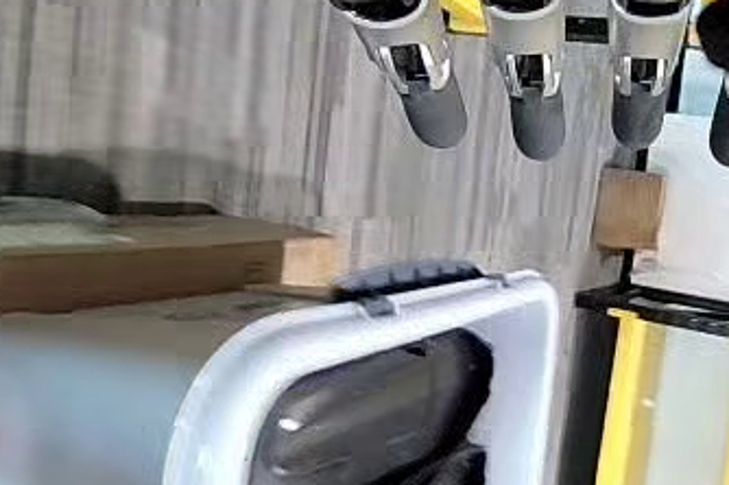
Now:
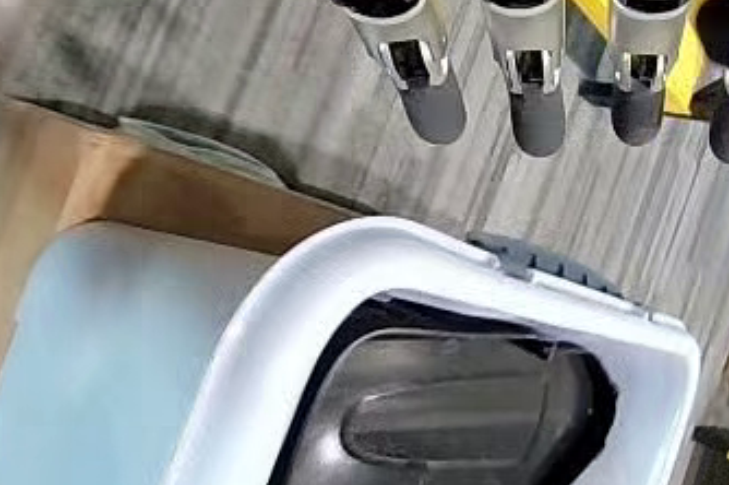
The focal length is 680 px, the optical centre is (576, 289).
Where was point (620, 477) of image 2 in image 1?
[510, 400]
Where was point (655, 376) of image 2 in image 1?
[520, 325]
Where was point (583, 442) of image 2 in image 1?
[471, 395]
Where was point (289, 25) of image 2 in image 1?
[56, 42]
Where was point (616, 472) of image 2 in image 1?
[505, 399]
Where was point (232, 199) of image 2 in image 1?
[74, 269]
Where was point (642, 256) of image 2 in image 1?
[490, 156]
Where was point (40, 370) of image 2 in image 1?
out of view
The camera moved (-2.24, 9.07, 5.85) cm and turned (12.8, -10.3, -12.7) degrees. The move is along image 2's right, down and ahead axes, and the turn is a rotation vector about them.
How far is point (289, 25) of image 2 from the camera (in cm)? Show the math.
Same point in image 1: (56, 42)
Lens distortion: small
Without the rotation = (56, 42) rotated by (-12.8, 10.3, 12.7) degrees = (291, 141)
Parallax in y = 141 − 25 = 116 px
Pixels from centre = 141 − 289 = -148 px
Depth = (focal length × move down − pixels from centre × move ahead) / parallax = (680 × 9.07 − (-148) × 5.85) / 116 = (6167.6 − (-865.8)) / 116 = 7033.4 / 116 = 60.6 cm
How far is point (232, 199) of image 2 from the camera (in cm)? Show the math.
Same point in image 1: (74, 269)
Lens distortion: small
Without the rotation = (74, 269) rotated by (-12.8, 10.3, 12.7) degrees = (240, 329)
Parallax in y = 329 − 199 = 130 px
Pixels from centre = 329 − 289 = 40 px
Depth = (focal length × move down − pixels from centre × move ahead) / parallax = (680 × 9.07 − 40 × 5.85) / 130 = (6167.6 − 234) / 130 = 5933.6 / 130 = 45.6 cm
